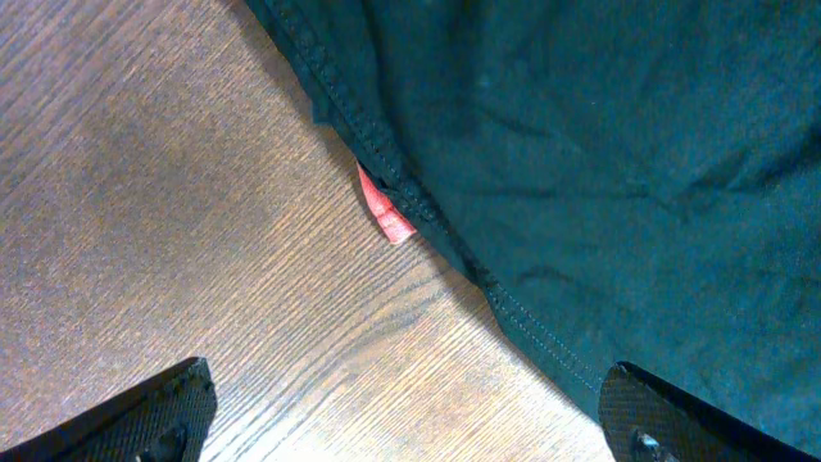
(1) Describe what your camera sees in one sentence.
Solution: A dark teal piece of fabric with a stitched edge lies on a brown wood-grain surface, with a small pinkish-red piece poking out from under it and two black gripper fingertips at the bottom corners.
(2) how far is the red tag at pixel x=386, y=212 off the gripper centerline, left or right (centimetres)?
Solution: Left by 1 cm.
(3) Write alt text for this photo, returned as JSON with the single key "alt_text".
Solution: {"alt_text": "Dark teal cloth with a stitched edge on a wood-grain surface, a small red piece sticking out from beneath it, seen between black gripper fingers."}
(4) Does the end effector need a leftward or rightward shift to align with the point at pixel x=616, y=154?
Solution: Right.
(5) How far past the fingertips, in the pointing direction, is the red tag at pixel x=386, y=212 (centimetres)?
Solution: About 11 cm.
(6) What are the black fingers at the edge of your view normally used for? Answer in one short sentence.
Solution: They are used for gripping and picking up objects.
